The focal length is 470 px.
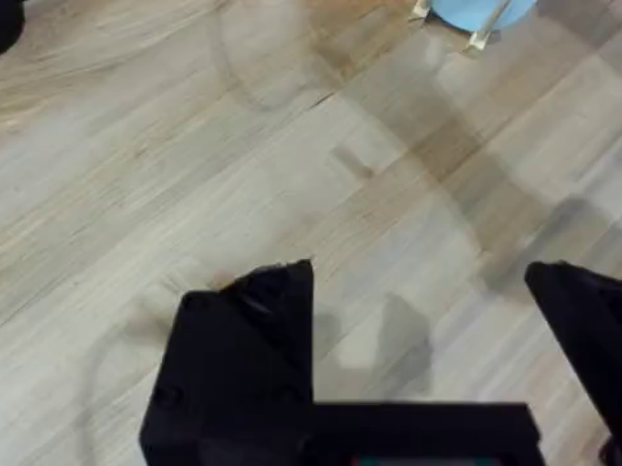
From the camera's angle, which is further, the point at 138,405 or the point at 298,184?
the point at 298,184

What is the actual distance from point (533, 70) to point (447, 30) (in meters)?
0.103

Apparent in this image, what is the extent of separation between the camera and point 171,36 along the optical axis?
451mm

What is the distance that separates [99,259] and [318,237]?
0.185 meters

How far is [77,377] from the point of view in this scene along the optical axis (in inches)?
14.33

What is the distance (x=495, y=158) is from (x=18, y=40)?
46.1 cm

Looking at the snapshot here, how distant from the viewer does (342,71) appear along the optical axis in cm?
47.2

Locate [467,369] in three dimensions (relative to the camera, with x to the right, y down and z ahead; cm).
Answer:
(13.8, 12.1, 41.6)

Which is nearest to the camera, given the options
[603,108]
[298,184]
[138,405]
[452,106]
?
[138,405]

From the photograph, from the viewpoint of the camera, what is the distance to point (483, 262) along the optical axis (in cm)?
44.5

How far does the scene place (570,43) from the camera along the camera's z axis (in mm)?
531

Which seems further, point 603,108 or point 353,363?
point 603,108

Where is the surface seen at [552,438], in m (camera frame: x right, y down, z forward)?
(0.213, 0.181, 0.413)

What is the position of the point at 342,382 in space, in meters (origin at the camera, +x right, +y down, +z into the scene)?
(0.027, 0.126, 0.395)

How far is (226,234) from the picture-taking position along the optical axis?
41.1 centimetres

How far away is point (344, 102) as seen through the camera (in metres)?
0.464

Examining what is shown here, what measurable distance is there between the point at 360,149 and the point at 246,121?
0.111 m

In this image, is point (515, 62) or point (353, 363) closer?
point (353, 363)

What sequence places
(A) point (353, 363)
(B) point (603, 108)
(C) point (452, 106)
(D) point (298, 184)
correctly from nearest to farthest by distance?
1. (A) point (353, 363)
2. (D) point (298, 184)
3. (C) point (452, 106)
4. (B) point (603, 108)

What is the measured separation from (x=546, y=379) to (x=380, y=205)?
21.8 centimetres

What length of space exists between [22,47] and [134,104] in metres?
0.110

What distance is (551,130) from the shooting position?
496 millimetres

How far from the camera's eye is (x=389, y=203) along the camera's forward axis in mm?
444
